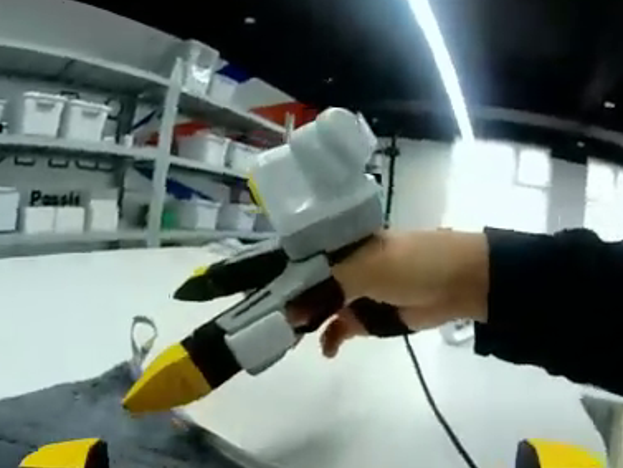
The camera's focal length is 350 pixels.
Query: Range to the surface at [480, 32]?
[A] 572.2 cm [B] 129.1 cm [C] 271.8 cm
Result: C
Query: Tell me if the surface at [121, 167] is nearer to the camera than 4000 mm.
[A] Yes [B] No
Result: A
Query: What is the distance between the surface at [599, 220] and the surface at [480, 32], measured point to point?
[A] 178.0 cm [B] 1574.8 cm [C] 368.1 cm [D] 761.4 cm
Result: C
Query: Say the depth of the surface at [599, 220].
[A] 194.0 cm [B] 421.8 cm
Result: B
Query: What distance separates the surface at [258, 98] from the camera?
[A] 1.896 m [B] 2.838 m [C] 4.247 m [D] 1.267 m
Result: C
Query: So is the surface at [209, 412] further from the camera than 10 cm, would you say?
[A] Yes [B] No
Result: A
